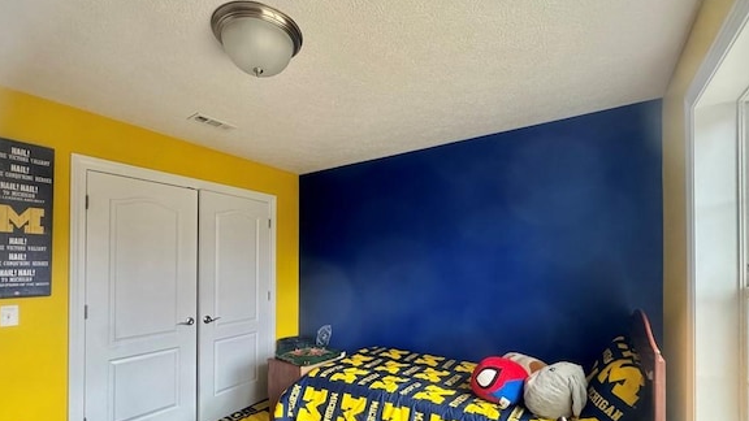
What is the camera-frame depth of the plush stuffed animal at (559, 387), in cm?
169.6
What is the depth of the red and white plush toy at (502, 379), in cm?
189.6
